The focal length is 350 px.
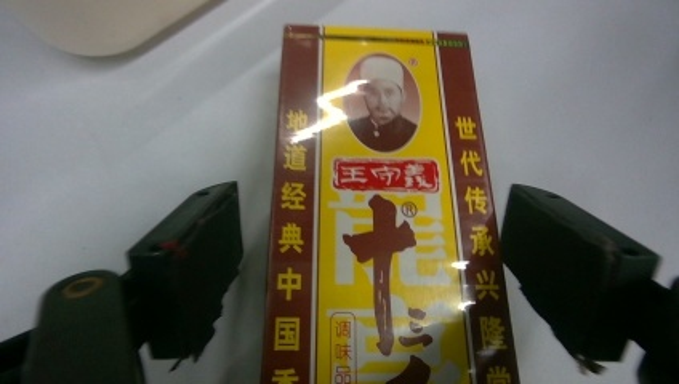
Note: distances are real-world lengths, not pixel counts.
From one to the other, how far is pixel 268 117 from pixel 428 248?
7.2cm

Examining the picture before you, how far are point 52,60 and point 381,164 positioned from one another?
4.93 inches

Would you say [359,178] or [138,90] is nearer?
[359,178]

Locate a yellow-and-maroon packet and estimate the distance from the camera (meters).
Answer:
(377, 216), 0.088 meters

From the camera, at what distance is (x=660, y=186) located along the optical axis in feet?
0.41

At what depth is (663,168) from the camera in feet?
0.42

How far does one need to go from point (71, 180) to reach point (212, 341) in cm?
6.9

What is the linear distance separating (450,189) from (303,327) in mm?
51

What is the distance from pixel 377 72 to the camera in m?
0.10

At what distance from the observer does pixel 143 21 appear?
0.12m

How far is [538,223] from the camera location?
76 mm

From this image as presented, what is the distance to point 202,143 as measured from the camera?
0.384 feet

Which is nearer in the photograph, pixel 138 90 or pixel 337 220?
pixel 337 220

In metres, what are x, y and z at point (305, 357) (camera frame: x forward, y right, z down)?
(0.076, -0.008, 0.036)

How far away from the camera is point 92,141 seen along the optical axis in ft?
0.38

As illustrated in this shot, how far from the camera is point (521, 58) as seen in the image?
0.459ft

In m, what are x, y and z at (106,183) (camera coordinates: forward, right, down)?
(0.110, -0.074, -0.003)

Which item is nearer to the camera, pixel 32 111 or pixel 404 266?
pixel 404 266
